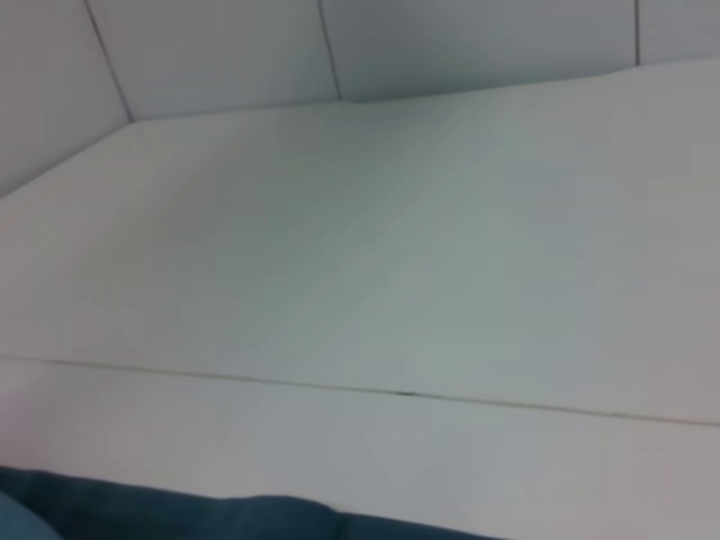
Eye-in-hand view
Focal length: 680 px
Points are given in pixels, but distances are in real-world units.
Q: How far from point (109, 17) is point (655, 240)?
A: That's roughly 0.913 m.
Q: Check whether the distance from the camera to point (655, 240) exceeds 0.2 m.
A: Yes.
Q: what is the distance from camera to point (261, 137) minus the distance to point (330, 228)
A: 0.313 m, approximately.
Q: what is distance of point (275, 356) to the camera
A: I'd say 0.453 m.
